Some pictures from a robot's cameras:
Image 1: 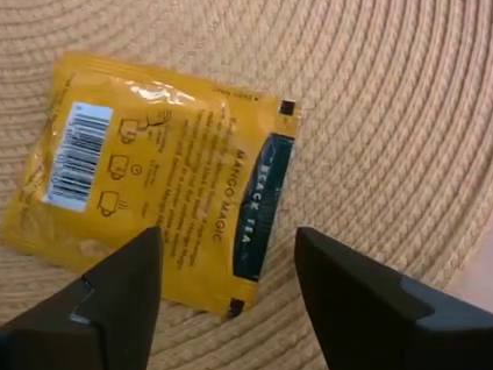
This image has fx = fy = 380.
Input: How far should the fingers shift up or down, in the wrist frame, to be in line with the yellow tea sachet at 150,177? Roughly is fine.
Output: Up: 2 centimeters
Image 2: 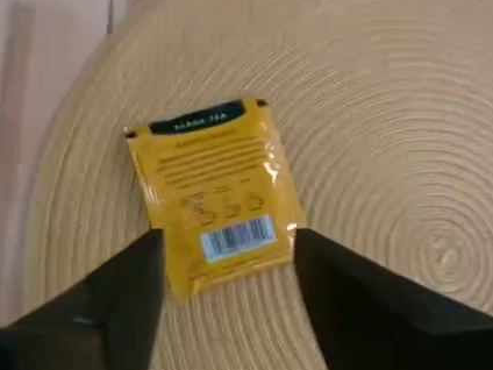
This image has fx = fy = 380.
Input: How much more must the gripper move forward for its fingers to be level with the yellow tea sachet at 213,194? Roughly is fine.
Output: 5 centimeters
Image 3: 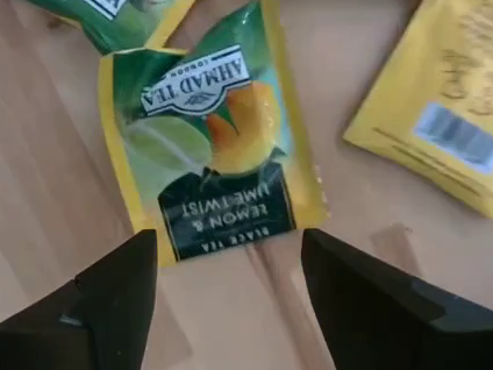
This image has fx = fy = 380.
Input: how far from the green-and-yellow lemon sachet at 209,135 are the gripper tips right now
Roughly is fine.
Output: 4 centimeters
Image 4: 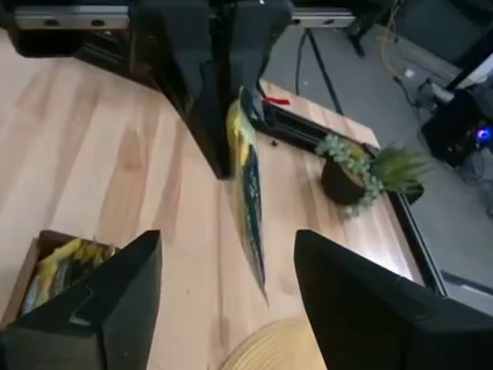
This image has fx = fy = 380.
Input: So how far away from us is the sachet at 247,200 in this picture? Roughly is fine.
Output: 14 centimeters
